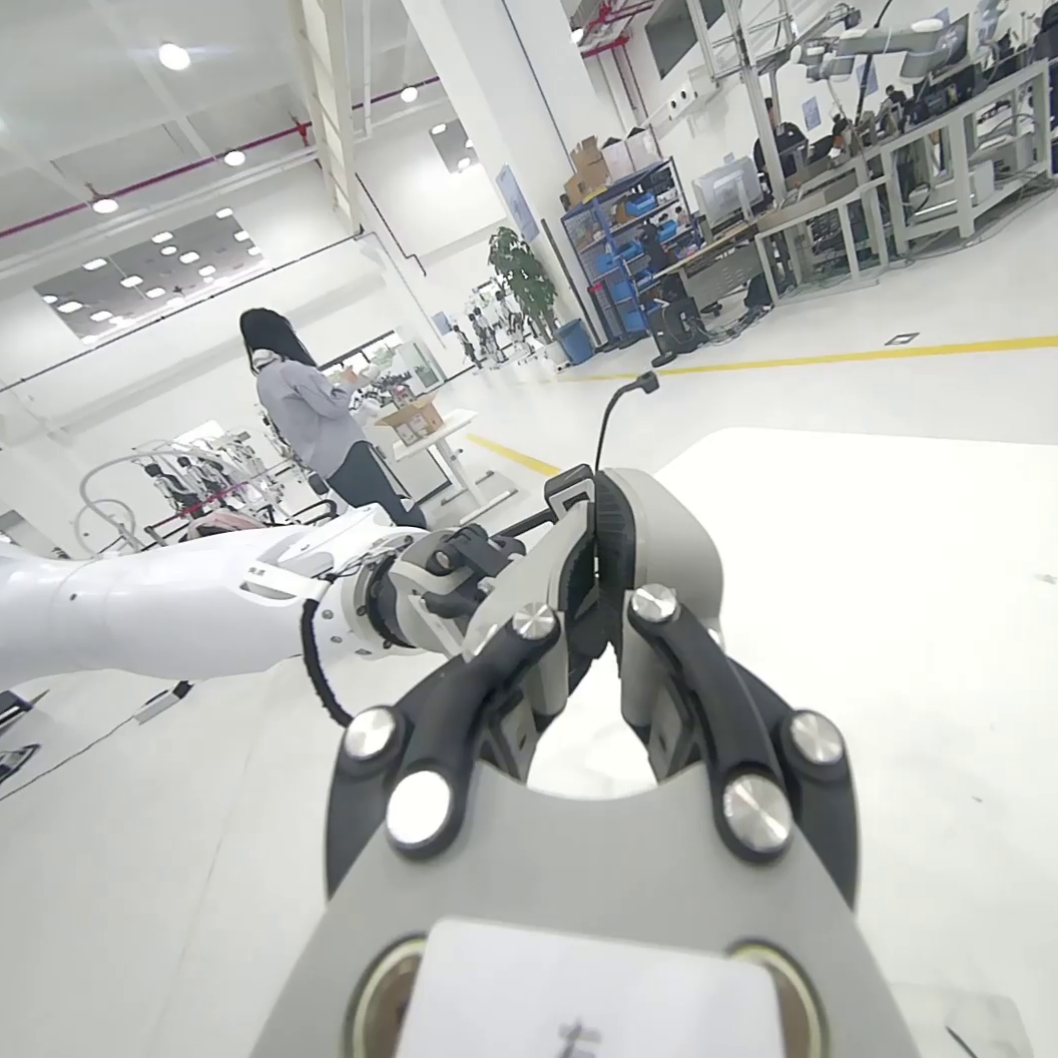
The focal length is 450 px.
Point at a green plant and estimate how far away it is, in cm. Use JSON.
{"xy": [514, 262], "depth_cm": 524.7}
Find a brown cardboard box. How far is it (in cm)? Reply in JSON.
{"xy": [412, 420], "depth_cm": 279.9}
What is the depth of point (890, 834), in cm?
25.9
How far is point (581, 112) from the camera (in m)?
4.429
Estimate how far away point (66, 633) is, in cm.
30.0
